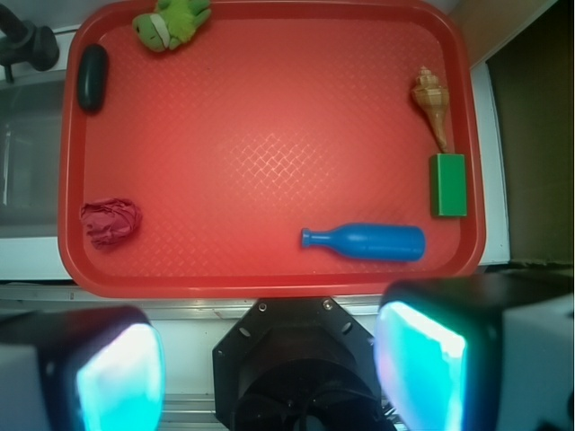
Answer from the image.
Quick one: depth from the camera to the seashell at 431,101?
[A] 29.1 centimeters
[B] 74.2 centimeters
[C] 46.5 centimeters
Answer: A
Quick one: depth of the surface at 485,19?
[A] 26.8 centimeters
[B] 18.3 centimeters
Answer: A
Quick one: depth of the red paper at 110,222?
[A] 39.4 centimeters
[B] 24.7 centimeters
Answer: B
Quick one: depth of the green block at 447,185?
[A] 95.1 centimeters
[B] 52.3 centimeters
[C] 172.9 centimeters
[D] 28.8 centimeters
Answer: D
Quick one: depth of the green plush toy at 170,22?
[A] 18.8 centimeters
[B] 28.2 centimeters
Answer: B
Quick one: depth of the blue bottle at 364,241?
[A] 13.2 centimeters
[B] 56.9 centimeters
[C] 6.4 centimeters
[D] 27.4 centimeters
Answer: D
